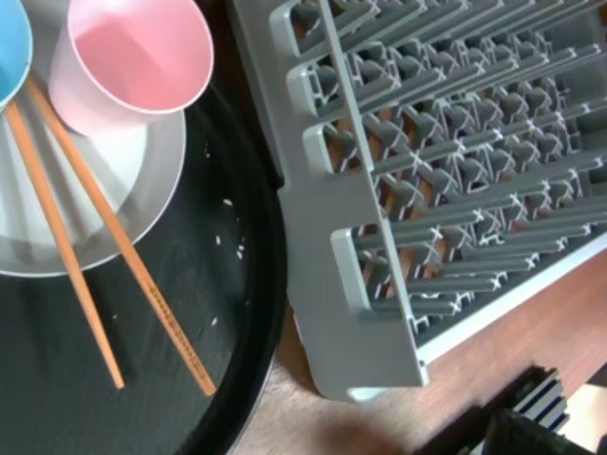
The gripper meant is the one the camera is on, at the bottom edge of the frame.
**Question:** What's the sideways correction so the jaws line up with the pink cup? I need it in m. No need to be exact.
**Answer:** 0.06 metres to the left

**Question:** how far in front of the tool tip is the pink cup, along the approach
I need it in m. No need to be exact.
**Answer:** 0.26 metres

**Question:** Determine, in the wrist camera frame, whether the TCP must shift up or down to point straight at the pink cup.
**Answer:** up

